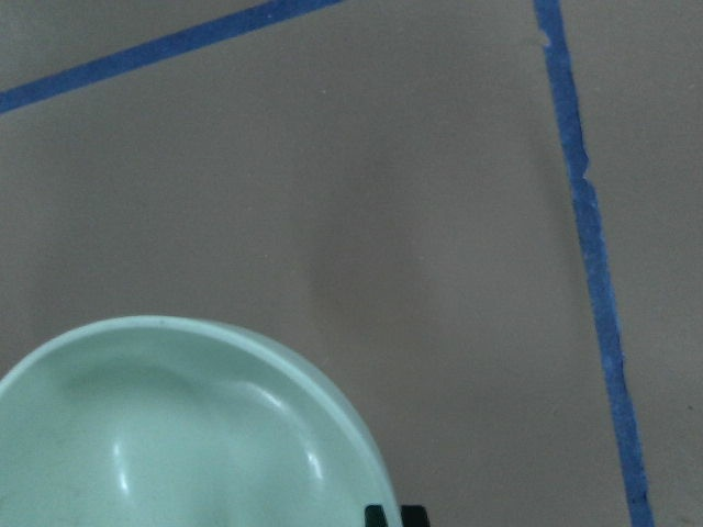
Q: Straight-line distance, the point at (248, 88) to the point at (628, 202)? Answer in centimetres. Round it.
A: About 17 cm, straight-line.
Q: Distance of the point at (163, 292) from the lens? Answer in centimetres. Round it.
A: Depth: 25 cm.
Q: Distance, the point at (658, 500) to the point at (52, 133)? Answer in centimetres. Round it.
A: Around 34 cm, point to point.
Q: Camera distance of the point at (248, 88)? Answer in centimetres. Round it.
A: About 23 cm.
